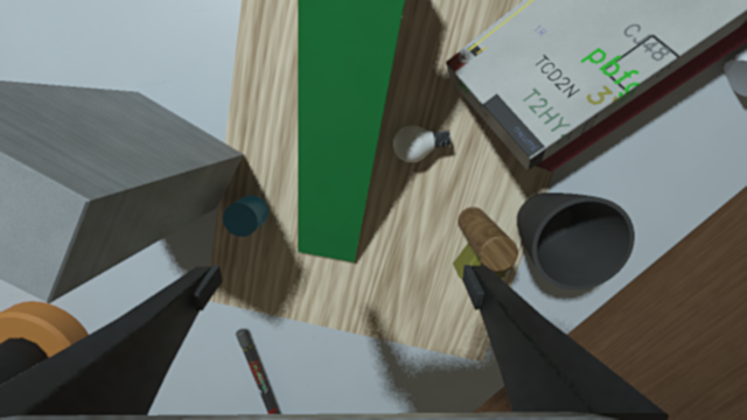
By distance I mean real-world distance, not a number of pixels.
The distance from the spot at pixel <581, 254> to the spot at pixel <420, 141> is 5.6 inches.
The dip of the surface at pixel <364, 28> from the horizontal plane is 29 degrees.
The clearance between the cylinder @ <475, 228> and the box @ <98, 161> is 6.8 inches.
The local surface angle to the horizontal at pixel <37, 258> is 0 degrees.
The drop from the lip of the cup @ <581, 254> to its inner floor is 2.1 inches.
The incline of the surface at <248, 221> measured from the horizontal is 0 degrees.
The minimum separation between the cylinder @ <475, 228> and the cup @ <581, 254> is 0.5 inches.
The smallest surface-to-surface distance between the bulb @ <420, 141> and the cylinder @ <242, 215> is 4.3 inches.
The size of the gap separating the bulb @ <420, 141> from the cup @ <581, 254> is 2.8 inches.
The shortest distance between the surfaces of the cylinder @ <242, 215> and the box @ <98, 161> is 0.5 inches.
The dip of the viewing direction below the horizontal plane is 74 degrees.
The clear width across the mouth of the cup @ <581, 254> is 2.3 inches.
